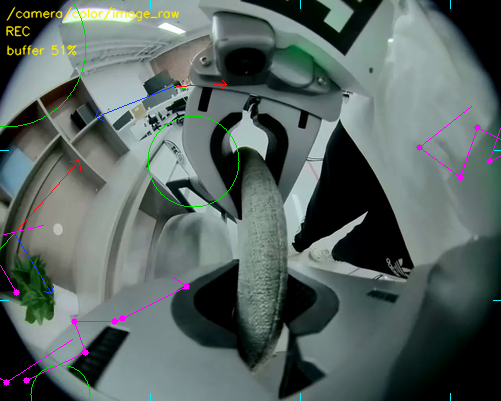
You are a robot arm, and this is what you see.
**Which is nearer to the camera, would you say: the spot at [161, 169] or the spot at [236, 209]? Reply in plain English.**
The spot at [236, 209] is the nearer one.

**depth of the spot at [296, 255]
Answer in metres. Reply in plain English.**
Around 0.755 m.

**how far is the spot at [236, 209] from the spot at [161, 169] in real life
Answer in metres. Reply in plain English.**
approx 0.559 m

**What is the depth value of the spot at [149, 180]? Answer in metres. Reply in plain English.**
Somewhere near 0.397 m.

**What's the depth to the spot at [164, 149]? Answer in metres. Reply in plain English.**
Roughly 0.493 m.

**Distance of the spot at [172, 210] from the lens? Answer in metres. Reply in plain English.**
Its depth is about 0.629 m.

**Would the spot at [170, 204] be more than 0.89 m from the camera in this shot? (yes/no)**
No

